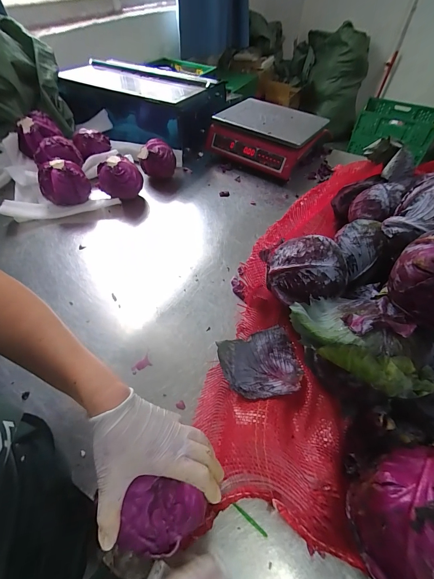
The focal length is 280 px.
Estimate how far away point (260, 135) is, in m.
0.726
